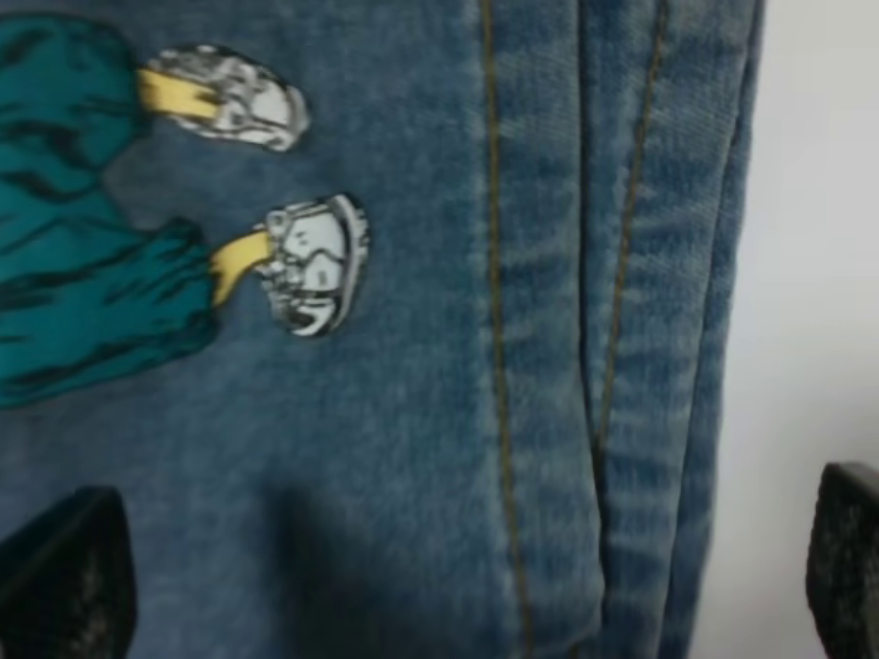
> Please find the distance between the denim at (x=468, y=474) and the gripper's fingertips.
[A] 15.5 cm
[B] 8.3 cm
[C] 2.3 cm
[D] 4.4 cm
[D]
